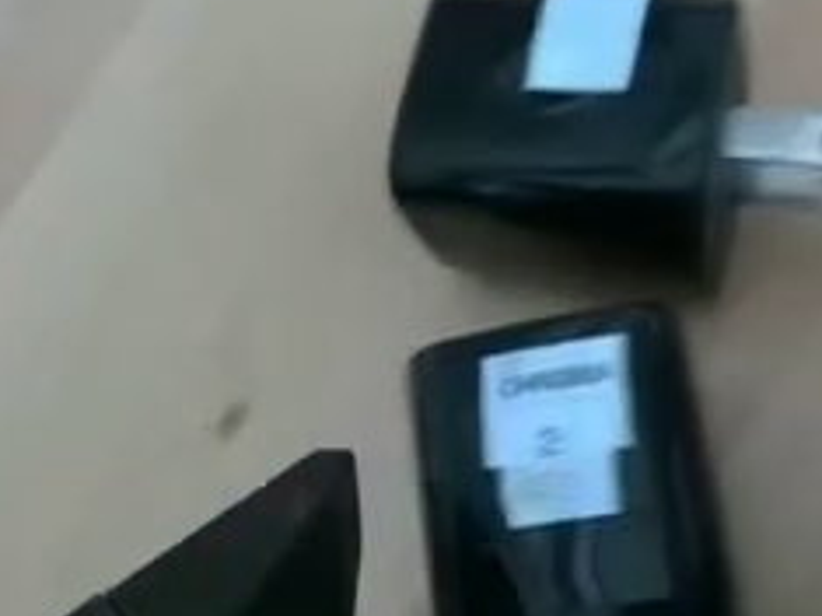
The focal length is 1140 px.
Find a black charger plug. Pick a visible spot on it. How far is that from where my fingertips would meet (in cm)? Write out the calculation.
Where the fingertips would meet: at (604, 486), depth ~ 11.0 cm
Black charger plug: at (578, 568), depth ~ 11.3 cm
Forward = object depth - fingertip depth = 11.3 - 11.0 = 0.3 cm
Right of the fingertips ~ -0.2 cm
Down from the fingertips ~ 0.9 cm
Straight-line distance = sqrt(forward**2 + right**2 + down**2) = sqrt(0.3**2 + (-0.2)**2 + 0.9**2) = 1.0 cm
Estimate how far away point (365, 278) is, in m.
0.166
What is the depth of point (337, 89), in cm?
17.8
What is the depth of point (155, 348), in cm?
16.9
